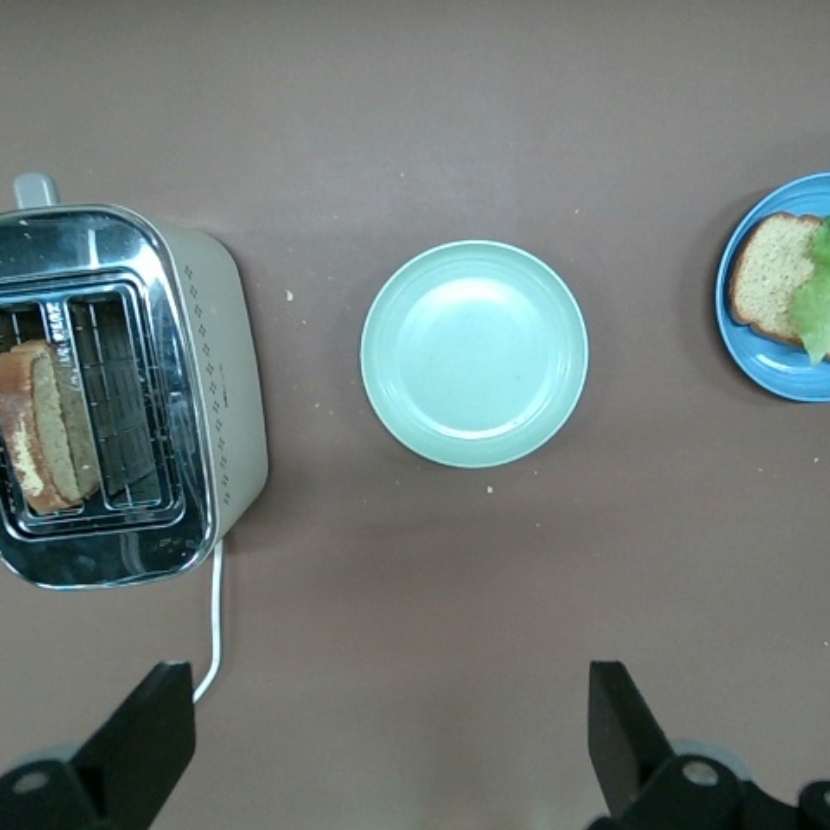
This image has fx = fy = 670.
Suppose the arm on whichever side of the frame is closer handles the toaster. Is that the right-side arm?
No

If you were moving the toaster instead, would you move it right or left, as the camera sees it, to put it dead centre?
Right

